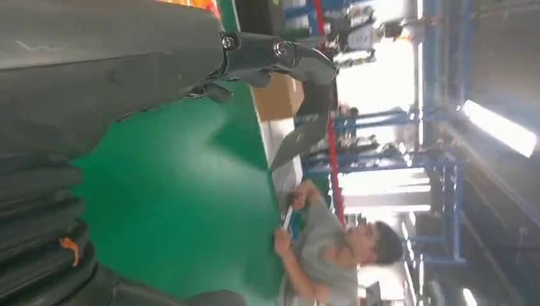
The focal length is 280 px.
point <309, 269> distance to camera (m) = 0.988
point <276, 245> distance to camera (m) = 0.892
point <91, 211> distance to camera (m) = 0.304
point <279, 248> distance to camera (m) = 0.894
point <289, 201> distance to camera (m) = 1.145
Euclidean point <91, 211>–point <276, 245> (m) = 0.671
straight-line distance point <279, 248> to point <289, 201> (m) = 0.279
